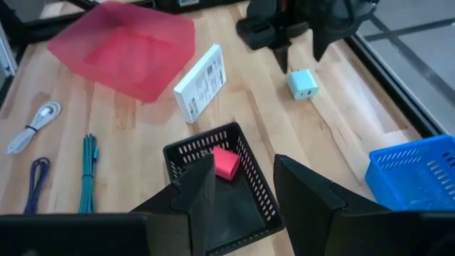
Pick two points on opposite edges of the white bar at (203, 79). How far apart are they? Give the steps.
Actual size ≈ 12.1 cm
Edges: (180, 109), (223, 56)
Size in pixels = √((223 - 180)² + (109 - 56)²) = 68 px
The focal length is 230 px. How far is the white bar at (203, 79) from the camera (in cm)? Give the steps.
Depth = focal length · actual size / size in pixels = 230 · 12.1 / 68 = 40.9 cm
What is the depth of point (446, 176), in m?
0.309
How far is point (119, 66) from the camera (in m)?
0.512
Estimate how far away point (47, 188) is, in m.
0.364
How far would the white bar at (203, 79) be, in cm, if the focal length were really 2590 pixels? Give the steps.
Depth = focal length · actual size / size in pixels = 2590 · 12.1 / 68 = 460.9 cm
